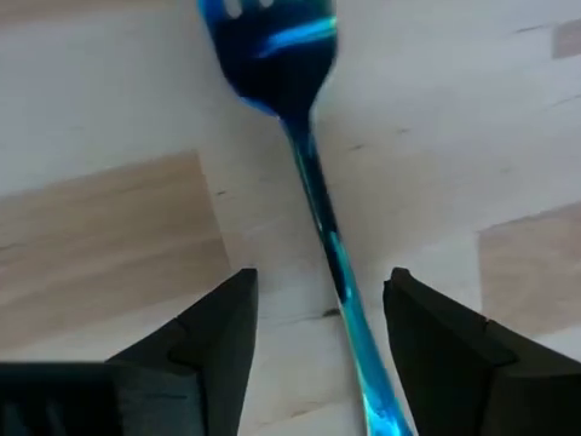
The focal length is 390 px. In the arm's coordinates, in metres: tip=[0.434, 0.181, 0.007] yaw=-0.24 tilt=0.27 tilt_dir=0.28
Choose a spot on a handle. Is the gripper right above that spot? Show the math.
Handle: pixel (341, 273)
Going straight down, the gripper lands at: (313, 279)
Error right in the image ≈ 0.007 m
Error up in the image ≈ 0.002 m
Image right, in the arm's axes = (cos(yaw), sin(yaw)) = (cos(-0.24), sin(-0.24)) = (0.971, -0.238)
Image up, in the arm's axes = (-sin(yaw), cos(yaw)) = (0.238, 0.971)
Move = error right × image right + error up × image up = 0.007 × (0.971, -0.238) + 0.002 × (0.238, 0.971) = (0.007, 0.000) m
Goal = tip + move = (0.434, 0.181) + (0.007, 0.000) = (0.441, 0.181) m
Length of the move = √(0.007² + 0.000²) = 0.007 m
Lined up (within 0.02 m)? 0.007 < 0.02, so yes
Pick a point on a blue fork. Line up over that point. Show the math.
Blue fork: pixel (308, 182)
Going straight down, the gripper lands at: (313, 279)
Error right in the image ≈ -0.004 m
Error up in the image ≈ 0.028 m
Image right, in the arm's axes = (cos(yaw), sin(yaw)) = (cos(-0.24), sin(-0.24)) = (0.971, -0.238)
Image up, in the arm's axes = (-sin(yaw), cos(yaw)) = (0.238, 0.971)
Move = error right × image right + error up × image up = -0.004 × (0.971, -0.238) + 0.028 × (0.238, 0.971) = (0.003, 0.028) m
Goal = tip + move = (0.434, 0.181) + (0.003, 0.028) = (0.437, 0.209) m
Length of the move = √(0.003² + 0.028²) = 0.028 m
Lined up already (within 0.02 m)? 0.028 ≥ 0.02, so no
